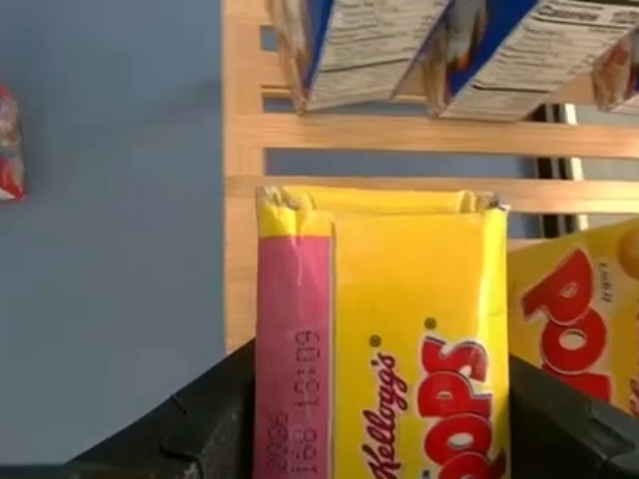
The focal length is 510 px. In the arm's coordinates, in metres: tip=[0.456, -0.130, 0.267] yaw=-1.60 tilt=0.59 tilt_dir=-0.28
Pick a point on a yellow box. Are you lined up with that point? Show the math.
Yellow box: at (388, 405)
Spot straight below the gripper: (378, 362)
Gap right in the image ≈ -0.006 m
Gap up in the image ≈ -0.008 m
Image right, in the arm's axes = (cos(yaw), sin(yaw)) = (cos(-1.60), sin(-1.60)) = (-0.029, -1.000)
Image up, in the arm's axes = (-sin(yaw), cos(yaw)) = (1.000, -0.029)
Move = gap right × image right + gap up × image up = -0.006 × (-0.029, -1.000) + (-0.008) × (1.000, -0.029) = (-0.008, 0.006) m
New position = tip + move = (0.456, -0.130) + (-0.008, 0.006) = (0.448, -0.124) m
Length of the move = √((-0.008)² + 0.006²) = 0.010 m
Lined up (within 0.02 m)? 0.010 < 0.02, so yes
